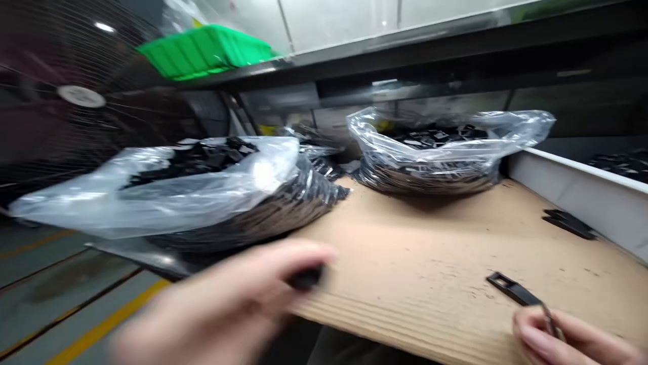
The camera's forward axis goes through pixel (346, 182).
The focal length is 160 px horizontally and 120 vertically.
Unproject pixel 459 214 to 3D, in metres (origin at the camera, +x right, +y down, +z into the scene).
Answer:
(0.219, 0.083, 0.312)

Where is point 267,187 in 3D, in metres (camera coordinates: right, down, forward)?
(-0.087, 0.007, 0.178)

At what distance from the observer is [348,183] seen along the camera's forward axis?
19.11 inches

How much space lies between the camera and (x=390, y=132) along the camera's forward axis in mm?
496

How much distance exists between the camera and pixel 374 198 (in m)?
0.394

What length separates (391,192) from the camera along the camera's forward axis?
411mm

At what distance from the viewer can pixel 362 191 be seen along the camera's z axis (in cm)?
43.0

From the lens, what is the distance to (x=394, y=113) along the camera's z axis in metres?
0.466

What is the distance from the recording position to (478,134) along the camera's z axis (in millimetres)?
341

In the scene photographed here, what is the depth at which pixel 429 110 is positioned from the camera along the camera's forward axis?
1.443 ft

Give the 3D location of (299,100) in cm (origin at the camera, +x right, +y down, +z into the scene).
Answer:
(-16.7, -38.7, 57.2)

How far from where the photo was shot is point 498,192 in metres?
0.372
